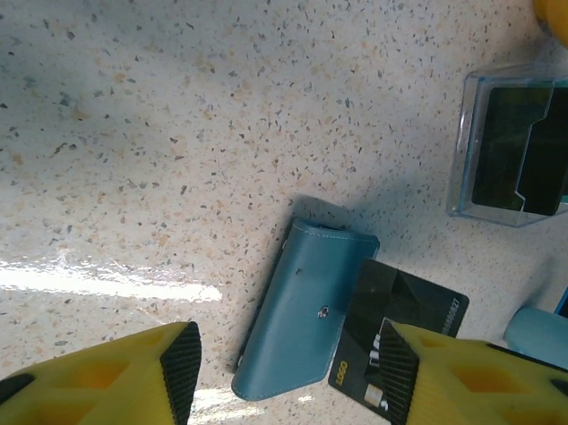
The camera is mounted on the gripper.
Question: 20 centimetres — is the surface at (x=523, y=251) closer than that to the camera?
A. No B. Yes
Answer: A

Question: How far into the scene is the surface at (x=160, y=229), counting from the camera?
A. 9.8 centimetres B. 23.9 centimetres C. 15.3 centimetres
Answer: C

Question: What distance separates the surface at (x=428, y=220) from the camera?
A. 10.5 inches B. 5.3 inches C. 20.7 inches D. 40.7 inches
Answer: A

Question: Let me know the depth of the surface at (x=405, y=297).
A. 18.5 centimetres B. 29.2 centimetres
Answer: A

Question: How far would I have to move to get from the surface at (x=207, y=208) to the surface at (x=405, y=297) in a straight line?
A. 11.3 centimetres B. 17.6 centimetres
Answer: A

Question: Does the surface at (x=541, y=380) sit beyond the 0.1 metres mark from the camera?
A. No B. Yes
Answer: A

